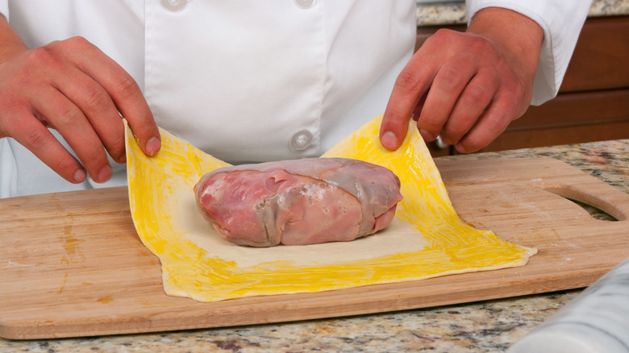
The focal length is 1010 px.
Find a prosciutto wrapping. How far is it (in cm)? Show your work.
Location: (297, 201)
Opposite edges: (197, 205), (401, 197)
Span in pixels = √((401 - 197)² + (205 - 197)²) = 204 px
Real span ≈ 14.5 cm
Depth = focal length × real span / span in pixels = 1010 × 14.5 / 204 = 71.8 cm
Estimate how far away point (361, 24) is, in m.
0.862
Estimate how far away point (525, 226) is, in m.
0.730
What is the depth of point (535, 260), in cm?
66.5
